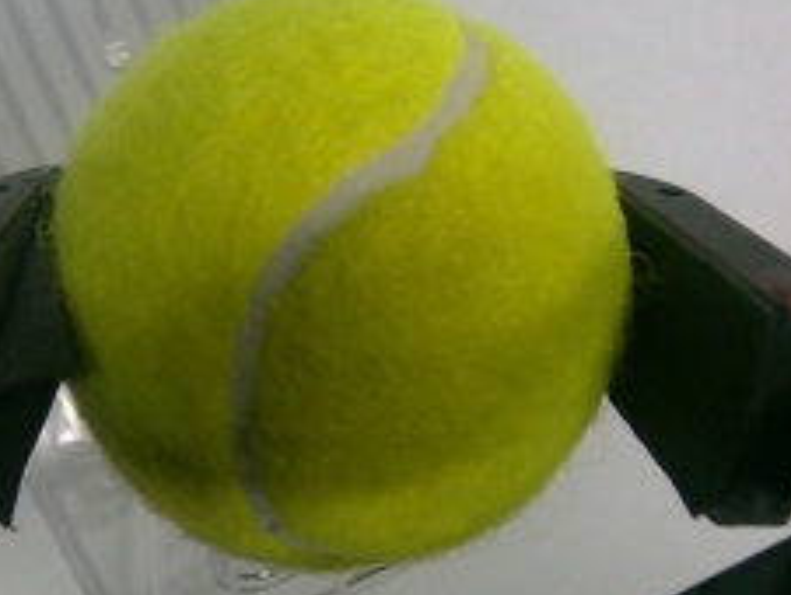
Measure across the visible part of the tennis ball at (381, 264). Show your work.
Actual size: about 5.2 cm
Endpoints: (74, 314), (620, 227)
Size in the image = sqrt((620 - 74)^2 + (314 - 227)^2) = 553 px
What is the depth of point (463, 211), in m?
0.06
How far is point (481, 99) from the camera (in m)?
0.06
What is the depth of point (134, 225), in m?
0.07
